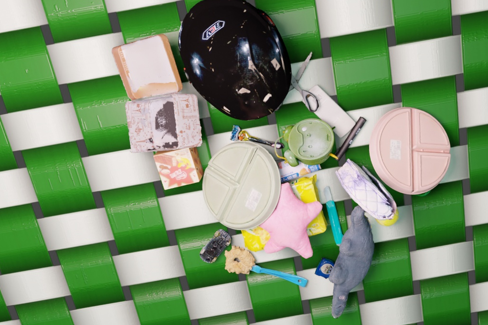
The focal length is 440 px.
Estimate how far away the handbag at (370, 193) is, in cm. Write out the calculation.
Edges: (342, 166), (394, 218)
Physical span across the line of sight ~ 18.7 cm
Apparent span = sqrt((394 - 342)**2 + (218 - 166)**2) = 74 px
Distance = focal length * physical span / apparent span = 440 * 18.7 / 74 = 111.2 cm
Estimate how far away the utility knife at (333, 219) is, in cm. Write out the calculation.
Edges: (325, 186), (340, 244)
Physical span across the line of sight ~ 16.5 cm
Apparent span = sqrt((340 - 325)**2 + (244 - 186)**2) = 60 px
Distance = focal length * physical span / apparent span = 440 * 16.5 / 60 = 121.0 cm
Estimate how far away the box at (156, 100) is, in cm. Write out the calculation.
Edges: (147, 37), (169, 150)
Physical span across the line of sight ~ 27.2 cm
Apparent span = sqrt((169 - 147)**2 + (150 - 37)**2) = 115 px
Distance = focal length * physical span / apparent span = 440 * 27.2 / 115 = 104.1 cm
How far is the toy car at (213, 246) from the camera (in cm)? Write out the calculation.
Edges: (228, 233), (202, 260)
Physical span across the line of sight ~ 10.4 cm
Apparent span = sqrt((228 - 202)**2 + (260 - 233)**2) = 37 px
Distance = focal length * physical span / apparent span = 440 * 10.4 / 37 = 123.7 cm
